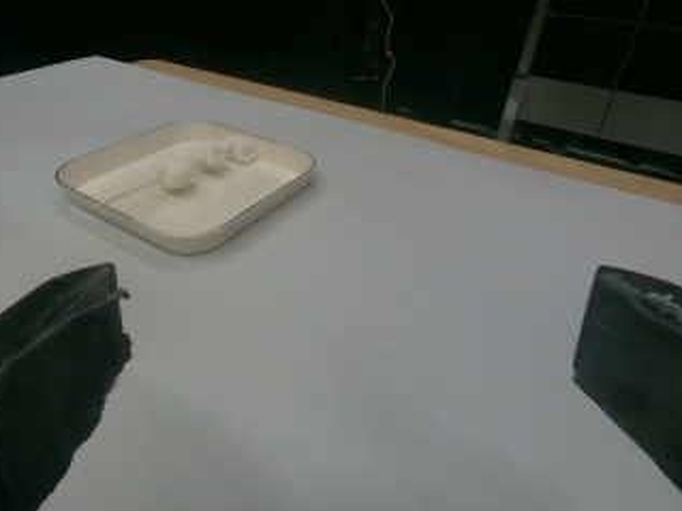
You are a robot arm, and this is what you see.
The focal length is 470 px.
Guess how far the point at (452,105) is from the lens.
The camera is 72.0 in from the point at (452,105).

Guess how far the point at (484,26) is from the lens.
The camera is 64.7 in from the point at (484,26).

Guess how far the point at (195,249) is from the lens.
The camera is 10.8 in from the point at (195,249).

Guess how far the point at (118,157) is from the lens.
The camera is 14.1 in from the point at (118,157).

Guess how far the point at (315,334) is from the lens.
The camera is 9.3 in from the point at (315,334).

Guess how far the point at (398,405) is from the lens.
The camera is 8.2 in from the point at (398,405).

